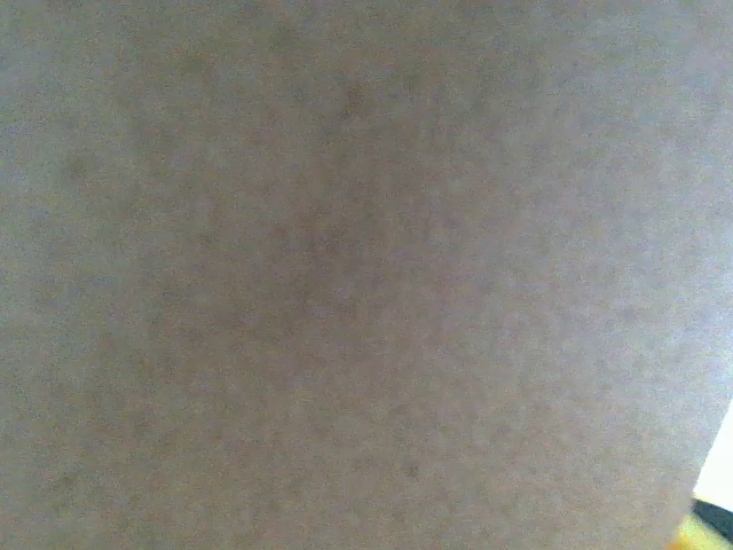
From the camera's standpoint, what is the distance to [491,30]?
0.016 meters

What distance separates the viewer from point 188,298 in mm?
16

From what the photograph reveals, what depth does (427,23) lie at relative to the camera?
0.015 m

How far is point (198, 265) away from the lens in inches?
0.59

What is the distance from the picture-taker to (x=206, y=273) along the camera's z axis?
15 millimetres

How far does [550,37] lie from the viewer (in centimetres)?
1.7
